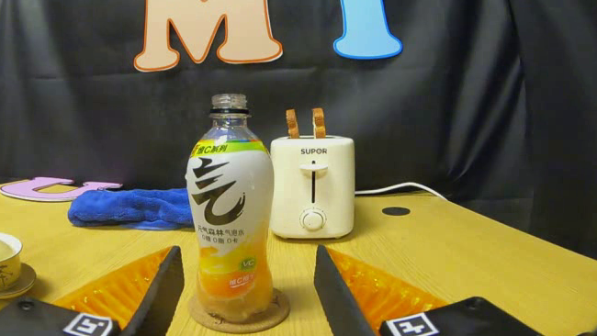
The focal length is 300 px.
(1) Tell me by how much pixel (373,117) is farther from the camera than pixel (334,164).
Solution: Approximately 27.3 centimetres.
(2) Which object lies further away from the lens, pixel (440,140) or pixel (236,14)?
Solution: Pixel (440,140).
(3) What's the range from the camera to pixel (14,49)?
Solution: Approximately 52.0 centimetres.
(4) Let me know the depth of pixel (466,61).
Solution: Approximately 67.7 centimetres.
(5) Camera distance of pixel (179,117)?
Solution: Approximately 67.0 centimetres.
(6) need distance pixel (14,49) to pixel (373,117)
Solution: Approximately 111.5 centimetres.
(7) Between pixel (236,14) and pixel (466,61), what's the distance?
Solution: Approximately 63.8 centimetres.
